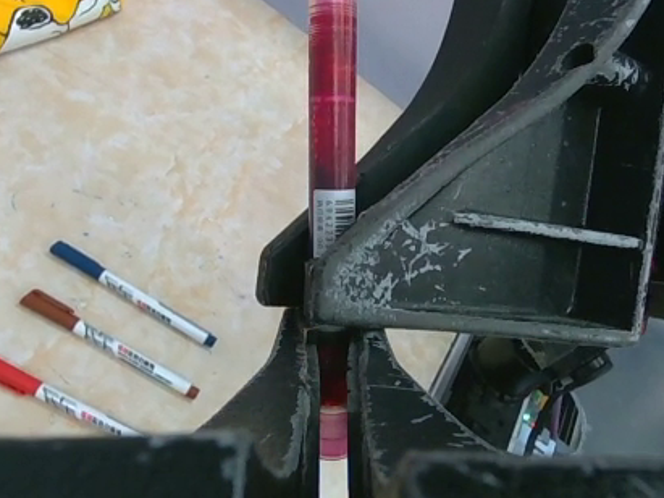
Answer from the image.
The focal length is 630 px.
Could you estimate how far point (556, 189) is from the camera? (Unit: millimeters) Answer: 145 millimeters.
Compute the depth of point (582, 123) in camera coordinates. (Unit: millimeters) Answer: 147 millimeters.
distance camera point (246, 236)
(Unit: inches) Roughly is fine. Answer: 22 inches.
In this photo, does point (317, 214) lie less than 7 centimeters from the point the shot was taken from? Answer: No.
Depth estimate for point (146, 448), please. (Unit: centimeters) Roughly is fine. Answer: 3 centimeters.
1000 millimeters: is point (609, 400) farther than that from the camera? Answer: No.
